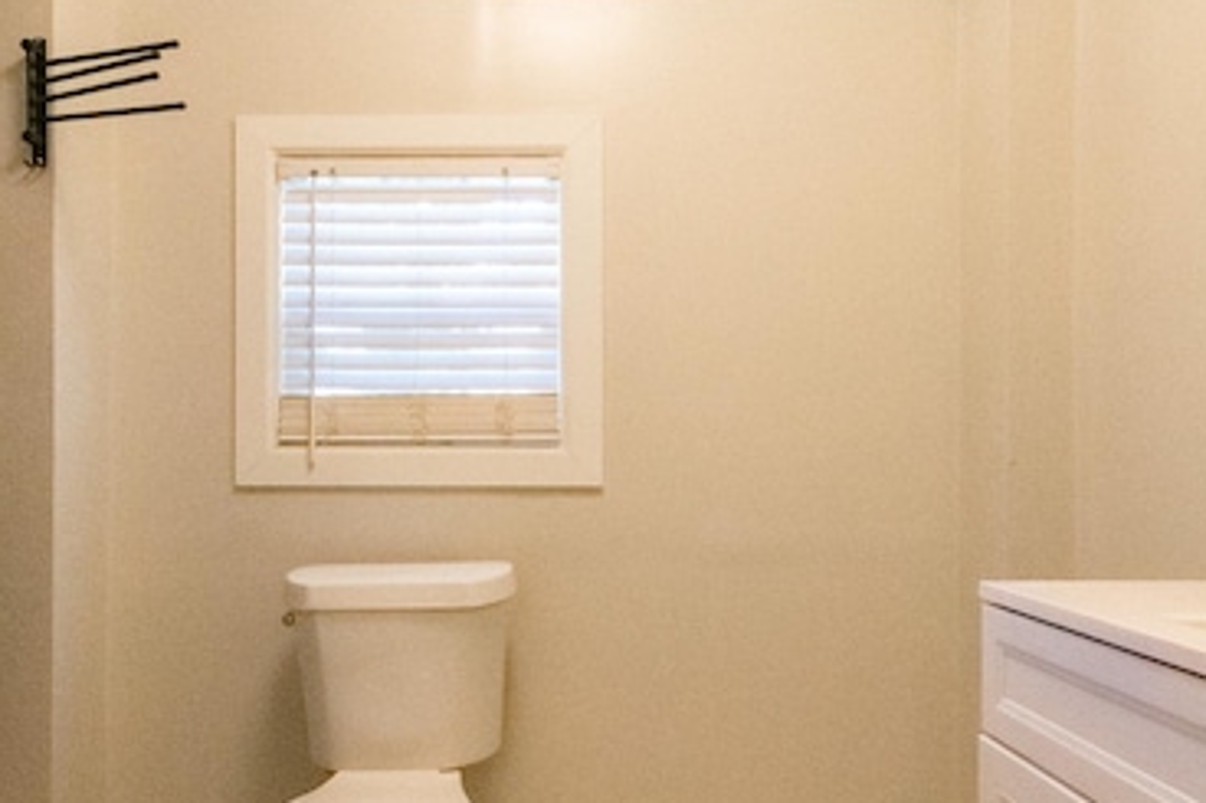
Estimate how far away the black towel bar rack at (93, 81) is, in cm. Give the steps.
Edges: (22, 106), (187, 106)
Actual size: about 31.3 cm
Apparent size = 187 - 22 = 165 px
Focal length: about 880 px
Distance = focal length * actual size / apparent size = 880 * 31.3 / 165 = 166.9 cm
